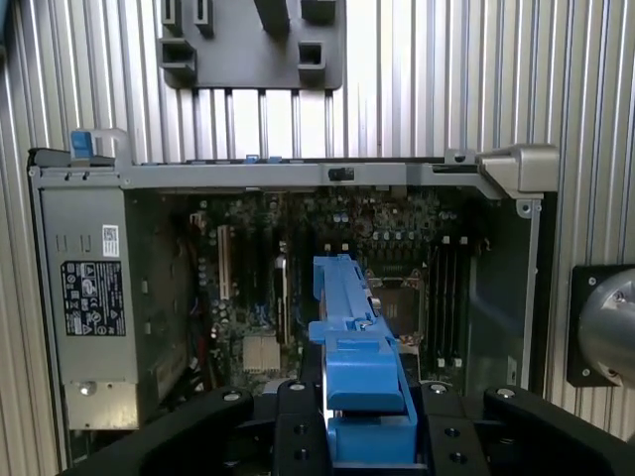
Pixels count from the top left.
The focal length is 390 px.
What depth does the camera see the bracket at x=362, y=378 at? 0.097m
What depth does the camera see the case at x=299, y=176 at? 0.298m
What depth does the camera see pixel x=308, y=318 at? 0.465m
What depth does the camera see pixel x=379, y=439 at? 0.091m
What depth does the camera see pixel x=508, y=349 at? 0.367m
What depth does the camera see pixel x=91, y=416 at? 0.332m
